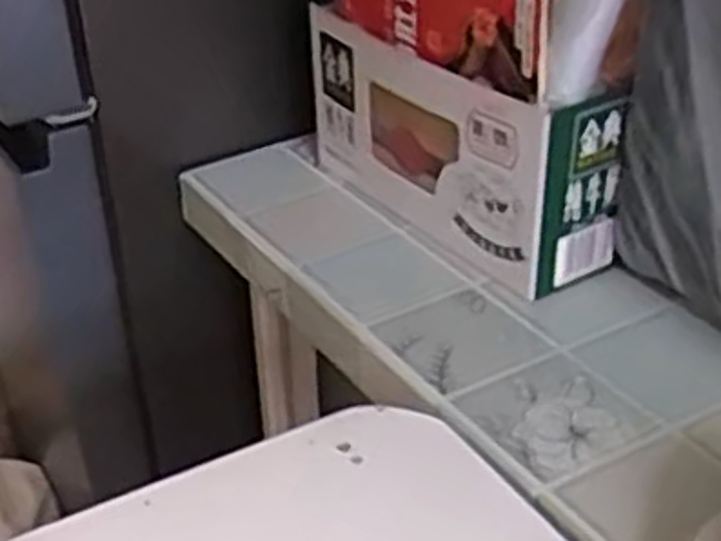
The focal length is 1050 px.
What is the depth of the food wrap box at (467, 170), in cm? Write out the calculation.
Edge pixels: (316, 120), (614, 210)
Actual size: about 23.4 cm
Size in the image = sqrt((614 - 316)^2 + (210 - 120)^2) = 311 px
Depth = focal length * actual size / size in the image = 1050 * 23.4 / 311 = 79.0 cm
